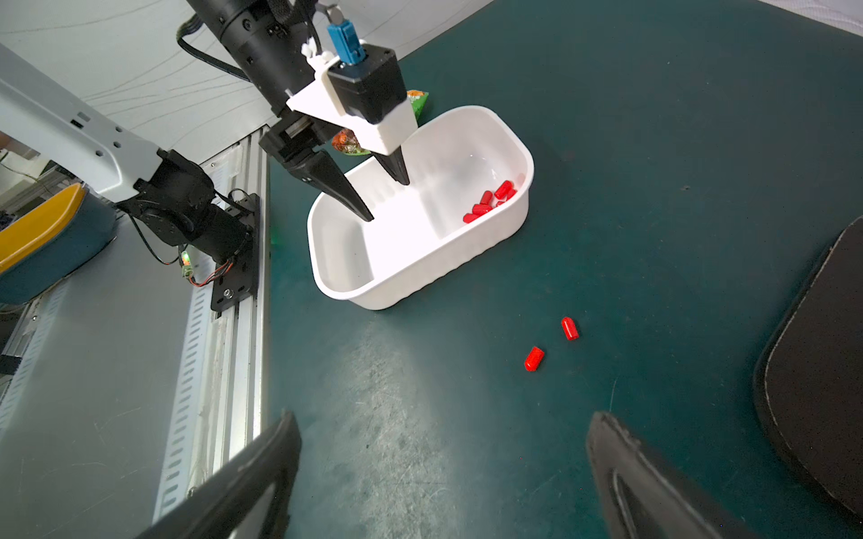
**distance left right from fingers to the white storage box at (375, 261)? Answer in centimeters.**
Probably 8 cm to the left.

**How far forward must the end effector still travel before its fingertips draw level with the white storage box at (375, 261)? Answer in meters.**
0.28 m ahead.

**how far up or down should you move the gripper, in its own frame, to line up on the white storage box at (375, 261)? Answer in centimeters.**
You'd move 8 cm down.

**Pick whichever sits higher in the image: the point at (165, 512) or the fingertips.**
In the image, the fingertips appear higher than the point at (165, 512).

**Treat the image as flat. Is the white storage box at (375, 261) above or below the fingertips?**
The white storage box at (375, 261) appears above the fingertips in the image.

